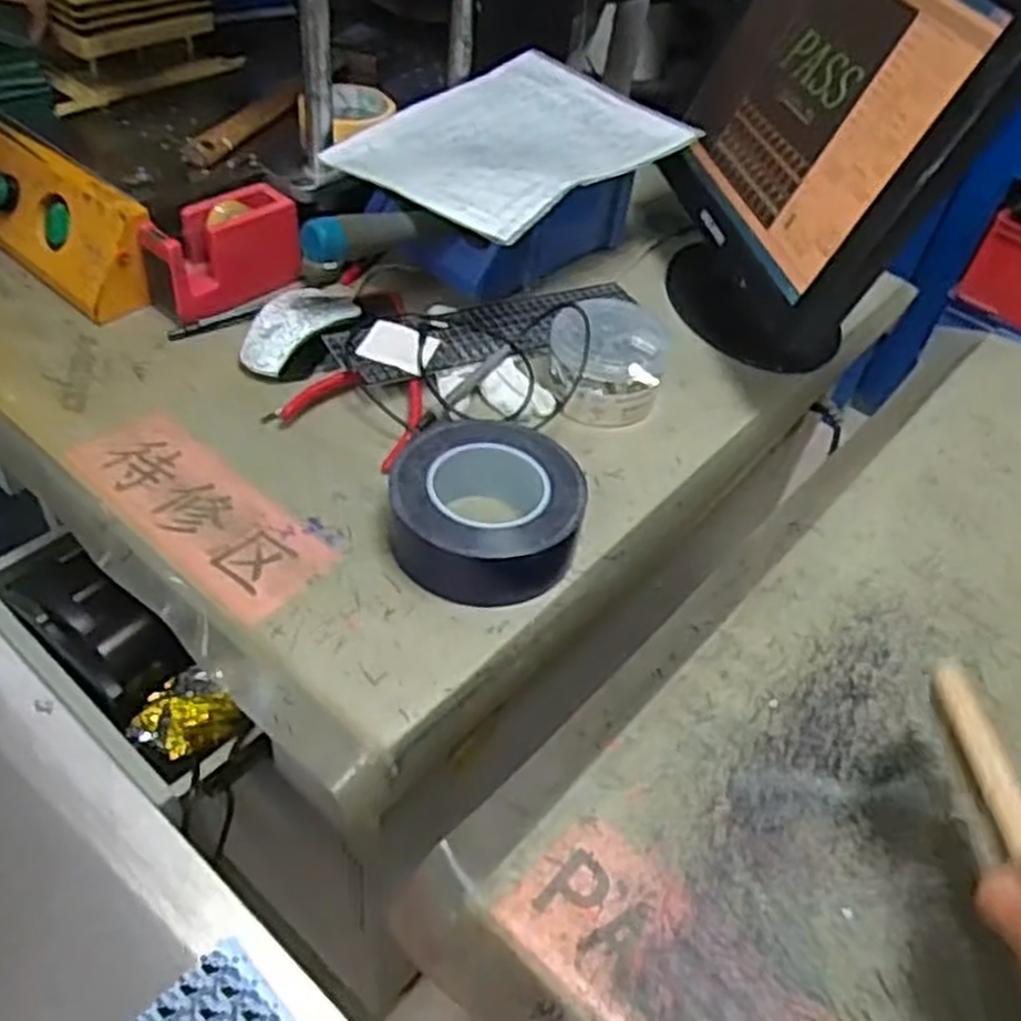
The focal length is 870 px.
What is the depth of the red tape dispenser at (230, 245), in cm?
76.5
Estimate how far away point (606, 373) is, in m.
0.701
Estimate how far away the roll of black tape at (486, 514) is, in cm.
59.3
